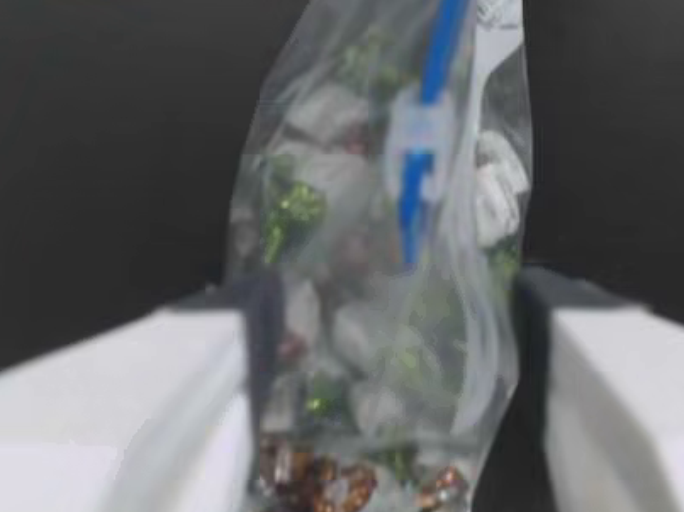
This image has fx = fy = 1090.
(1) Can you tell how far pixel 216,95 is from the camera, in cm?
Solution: Its depth is about 35.3 cm.
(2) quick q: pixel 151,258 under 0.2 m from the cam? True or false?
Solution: false
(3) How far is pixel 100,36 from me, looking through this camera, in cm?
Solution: 36.6 cm from the camera.
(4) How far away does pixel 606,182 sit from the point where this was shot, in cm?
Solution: I'd estimate 34.4 cm.
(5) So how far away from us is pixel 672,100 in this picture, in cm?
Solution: 36.7 cm, roughly.
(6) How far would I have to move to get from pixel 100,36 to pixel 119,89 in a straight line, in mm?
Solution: roughly 26 mm
